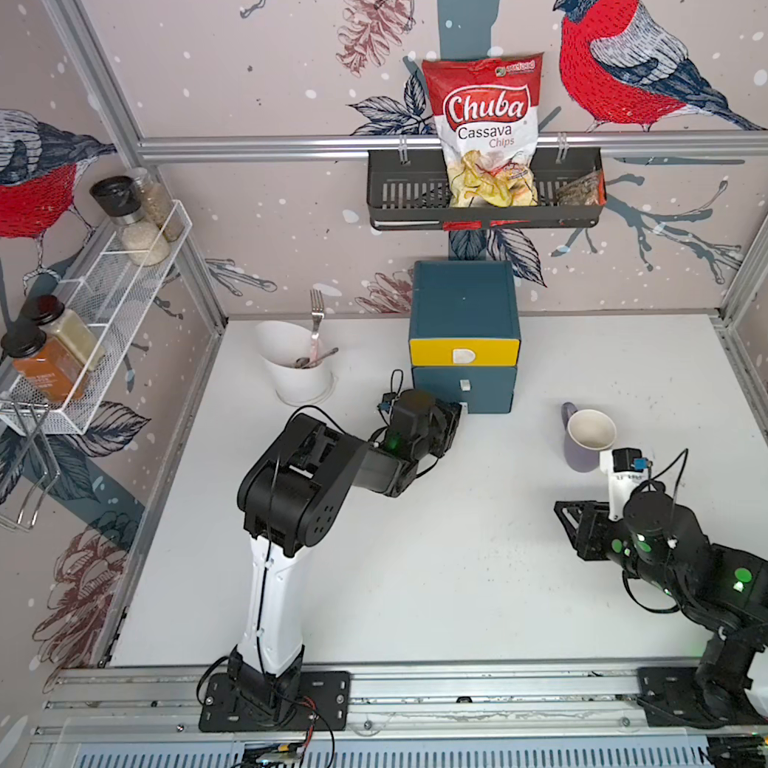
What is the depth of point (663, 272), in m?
1.215
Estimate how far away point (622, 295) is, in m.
1.237
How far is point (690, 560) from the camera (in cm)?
56.2
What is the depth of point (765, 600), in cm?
53.0
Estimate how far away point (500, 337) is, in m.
0.893
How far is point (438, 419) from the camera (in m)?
0.833
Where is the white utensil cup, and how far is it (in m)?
(310, 381), 1.026 m
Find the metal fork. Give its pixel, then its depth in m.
(318, 303), 1.046 m
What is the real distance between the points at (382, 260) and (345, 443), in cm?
66.1
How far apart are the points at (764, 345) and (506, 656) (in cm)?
83.8
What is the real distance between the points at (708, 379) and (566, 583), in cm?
54.1
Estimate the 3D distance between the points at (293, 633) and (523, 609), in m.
0.360
